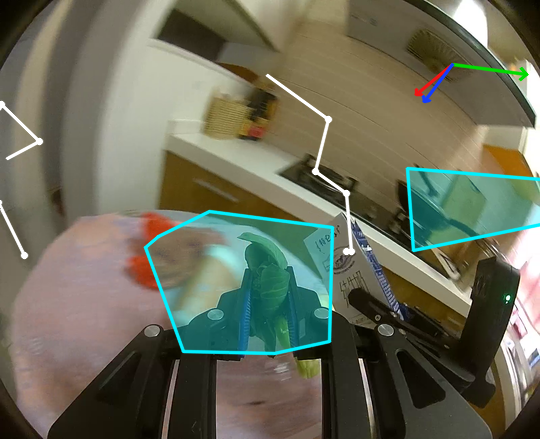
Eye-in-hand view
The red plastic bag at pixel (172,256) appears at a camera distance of 10.7 in.
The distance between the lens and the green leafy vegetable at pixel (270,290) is 3.9 in.
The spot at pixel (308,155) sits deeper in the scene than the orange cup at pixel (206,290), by 20.8 in.
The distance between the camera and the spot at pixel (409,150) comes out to 32.9 in.
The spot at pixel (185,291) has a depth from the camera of 9.2 in.
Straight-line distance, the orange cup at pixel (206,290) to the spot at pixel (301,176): 20.4 in.
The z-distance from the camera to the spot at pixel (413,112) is 29.5 in.
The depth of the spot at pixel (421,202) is 23.3 in.
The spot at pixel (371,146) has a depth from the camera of 35.4 in.
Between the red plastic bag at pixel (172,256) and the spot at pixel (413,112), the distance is 45.8 in.
